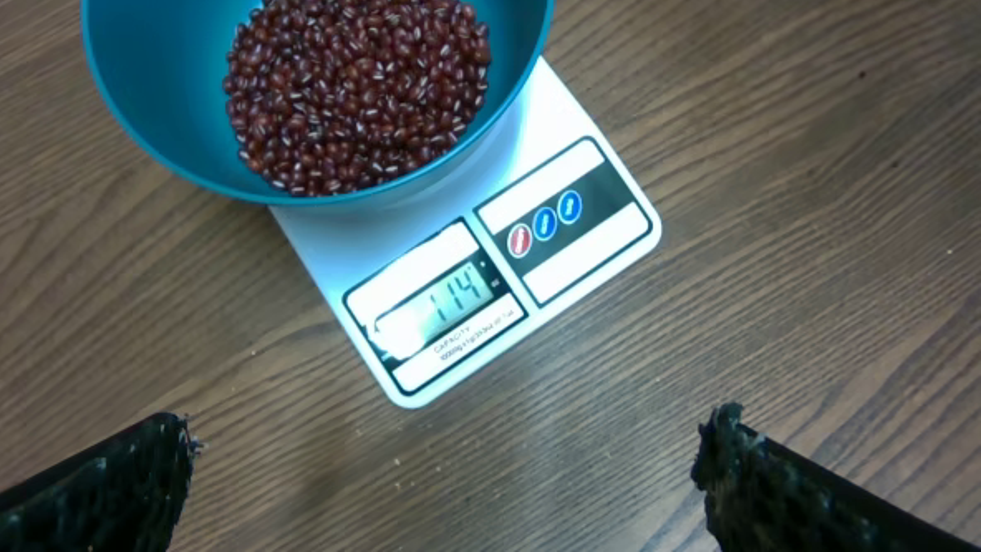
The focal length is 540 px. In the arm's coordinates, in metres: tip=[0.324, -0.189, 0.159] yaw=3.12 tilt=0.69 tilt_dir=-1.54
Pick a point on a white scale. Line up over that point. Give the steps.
White scale: at (444, 271)
Spot straight below the gripper: (464, 406)
Gap right in the picture ≈ -0.009 m
Gap up in the picture ≈ 0.061 m
Picture right, in the arm's axes = (cos(yaw), sin(yaw)) = (cos(3.12), sin(3.12)) = (-1.000, 0.022)
Picture up, in the arm's axes = (-sin(yaw), cos(yaw)) = (-0.022, -1.000)
Move = gap right * picture right + gap up * picture up = -0.009 * (-1.000, 0.022) + 0.061 * (-0.022, -1.000) = (0.008, -0.061) m
Target = tip + move = (0.324, -0.189) + (0.008, -0.061) = (0.332, -0.250) m
Distance to move = sqrt(0.008^2 + (-0.061)^2) = 0.062 m
Lined up before moving (within 0.02 m)? 0.062 >= 0.02, so no
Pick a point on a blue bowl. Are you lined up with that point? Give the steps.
Blue bowl: at (169, 4)
Spot straight below the gripper: (464, 406)
Gap right in the picture ≈ -0.122 m
Gap up in the picture ≈ 0.161 m
Picture right, in the arm's axes = (cos(yaw), sin(yaw)) = (cos(3.12), sin(3.12)) = (-1.000, 0.022)
Picture up, in the arm's axes = (-sin(yaw), cos(yaw)) = (-0.022, -1.000)
Move = gap right * picture right + gap up * picture up = -0.122 * (-1.000, 0.022) + 0.161 * (-0.022, -1.000) = (0.118, -0.164) m
Target = tip + move = (0.324, -0.189) + (0.118, -0.164) = (0.442, -0.353) m
Distance to move = sqrt(0.118^2 + (-0.164)^2) = 0.202 m
Lined up (within 0.02 m)? 0.202 >= 0.02, so no
